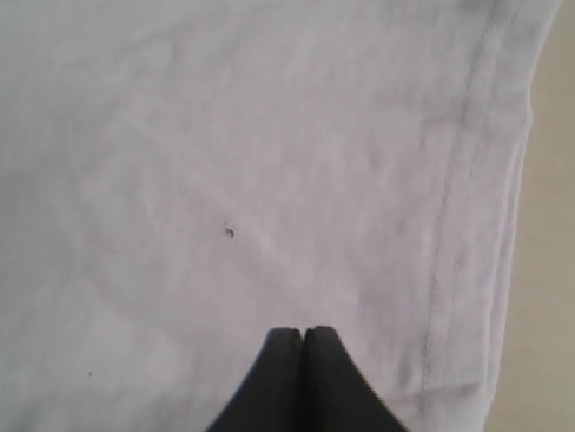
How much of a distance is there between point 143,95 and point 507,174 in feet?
0.42

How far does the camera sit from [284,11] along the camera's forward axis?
19.7 centimetres

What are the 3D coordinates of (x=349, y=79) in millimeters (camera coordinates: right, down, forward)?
(21, -47, 200)

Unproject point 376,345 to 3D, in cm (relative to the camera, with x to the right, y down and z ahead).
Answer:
(3.1, 4.5, 20.3)

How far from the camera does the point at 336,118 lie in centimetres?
19.9

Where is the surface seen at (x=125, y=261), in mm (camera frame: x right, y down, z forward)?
(-54, 15, 194)

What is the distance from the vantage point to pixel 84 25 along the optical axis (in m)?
0.19

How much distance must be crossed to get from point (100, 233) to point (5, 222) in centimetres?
2.9

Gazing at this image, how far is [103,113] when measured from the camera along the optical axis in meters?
0.19

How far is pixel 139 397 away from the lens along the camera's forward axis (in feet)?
0.64

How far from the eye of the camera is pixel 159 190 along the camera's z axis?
194 millimetres

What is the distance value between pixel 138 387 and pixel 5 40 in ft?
0.39

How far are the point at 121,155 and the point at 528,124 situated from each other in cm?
14.1

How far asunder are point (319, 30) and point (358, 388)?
5.51 inches

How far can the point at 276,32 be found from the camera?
7.74 inches

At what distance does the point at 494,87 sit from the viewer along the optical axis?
205 millimetres

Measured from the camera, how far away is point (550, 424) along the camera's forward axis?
209mm

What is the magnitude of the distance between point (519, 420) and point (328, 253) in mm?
91
